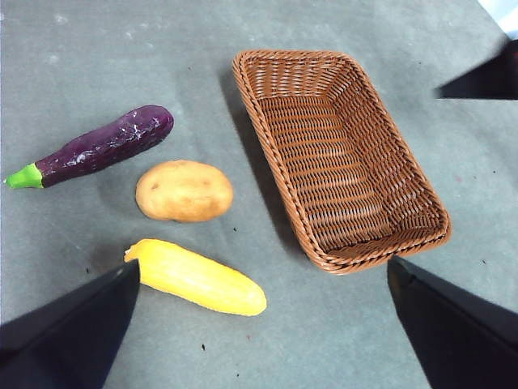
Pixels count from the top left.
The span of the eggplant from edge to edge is 36 mm.
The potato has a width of 59 mm.
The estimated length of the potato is 92 mm.
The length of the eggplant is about 162 mm.
